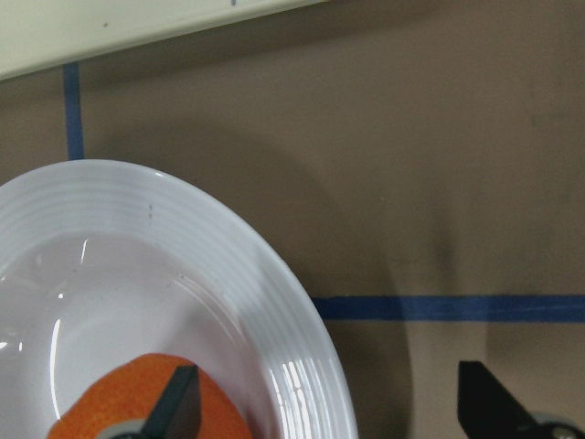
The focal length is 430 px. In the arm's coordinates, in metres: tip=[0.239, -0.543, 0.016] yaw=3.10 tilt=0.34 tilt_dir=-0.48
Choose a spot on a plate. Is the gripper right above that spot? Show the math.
Plate: at (126, 264)
Spot straight below the gripper: (325, 372)
Error right in the picture ≈ -0.086 m
Error up in the picture ≈ 0.040 m
Picture right, in the arm's axes = (cos(yaw), sin(yaw)) = (cos(3.10), sin(3.10)) = (-0.999, 0.042)
Picture up, in the arm's axes = (-sin(yaw), cos(yaw)) = (-0.042, -0.999)
Move = error right * picture right + error up * picture up = -0.086 * (-0.999, 0.042) + 0.040 * (-0.042, -0.999) = (0.084, -0.044) m
New position = tip + move = (0.239, -0.543) + (0.084, -0.044) = (0.323, -0.587) m
Distance to move = sqrt(0.084^2 + (-0.044)^2) = 0.095 m
Lined up (within 0.02 m)? 0.095 >= 0.02, so no
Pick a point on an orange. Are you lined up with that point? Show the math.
Orange: at (126, 393)
Spot straight below the gripper: (325, 372)
Error right in the picture ≈ -0.070 m
Error up in the picture ≈ -0.006 m
Picture right, in the arm's axes = (cos(yaw), sin(yaw)) = (cos(3.10), sin(3.10)) = (-0.999, 0.042)
Picture up, in the arm's axes = (-sin(yaw), cos(yaw)) = (-0.042, -0.999)
Move = error right * picture right + error up * picture up = -0.070 * (-0.999, 0.042) + (-0.006) * (-0.042, -0.999) = (0.070, 0.003) m
New position = tip + move = (0.239, -0.543) + (0.070, 0.003) = (0.309, -0.540) m
Distance to move = sqrt(0.070^2 + 0.003^2) = 0.070 m
Lined up (within 0.02 m)? 0.070 >= 0.02, so no
